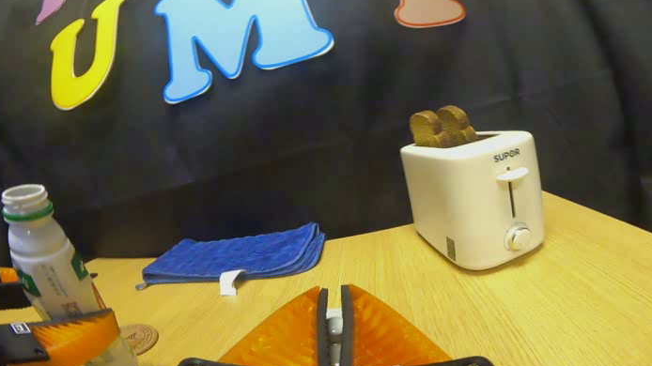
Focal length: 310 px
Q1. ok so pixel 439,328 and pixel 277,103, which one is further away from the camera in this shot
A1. Pixel 277,103

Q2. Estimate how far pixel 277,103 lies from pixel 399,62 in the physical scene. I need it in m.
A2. 0.237 m

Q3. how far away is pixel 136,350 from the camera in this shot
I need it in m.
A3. 0.234 m

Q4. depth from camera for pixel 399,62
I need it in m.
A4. 0.487 m

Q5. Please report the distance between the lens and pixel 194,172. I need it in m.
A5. 0.538 m

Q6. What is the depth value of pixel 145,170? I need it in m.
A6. 0.538 m

